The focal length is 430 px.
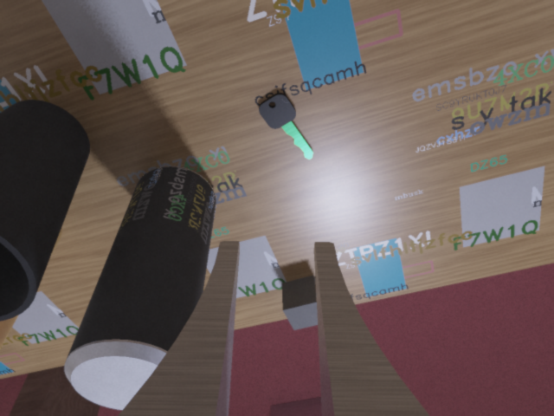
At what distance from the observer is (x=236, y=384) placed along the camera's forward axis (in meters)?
1.74

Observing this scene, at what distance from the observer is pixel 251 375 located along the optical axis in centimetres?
170.4

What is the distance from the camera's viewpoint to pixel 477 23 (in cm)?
22.2

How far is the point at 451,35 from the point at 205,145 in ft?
0.49

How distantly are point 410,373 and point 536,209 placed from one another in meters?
1.59

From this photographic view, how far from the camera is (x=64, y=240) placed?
0.31m

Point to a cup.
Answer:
[35, 193]

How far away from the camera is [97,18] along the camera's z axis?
0.22 meters

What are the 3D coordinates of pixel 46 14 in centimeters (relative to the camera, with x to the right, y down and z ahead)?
(-11.6, -9.7, 21.6)

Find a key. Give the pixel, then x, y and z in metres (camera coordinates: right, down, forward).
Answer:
(284,119), at (0.004, -0.052, 0.251)

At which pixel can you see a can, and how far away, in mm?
[144,286], 194 mm

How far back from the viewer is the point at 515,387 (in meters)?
1.80

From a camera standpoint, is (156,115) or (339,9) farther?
(156,115)

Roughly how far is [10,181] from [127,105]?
8.3cm

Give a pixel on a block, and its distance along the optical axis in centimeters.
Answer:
(300, 302), 32.4 centimeters

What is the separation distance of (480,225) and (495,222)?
0.01 meters

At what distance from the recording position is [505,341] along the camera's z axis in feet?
5.19

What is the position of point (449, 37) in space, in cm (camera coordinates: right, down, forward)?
(9.1, -8.9, 22.6)

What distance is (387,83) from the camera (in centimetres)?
24.2

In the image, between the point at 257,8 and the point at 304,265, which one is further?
the point at 304,265
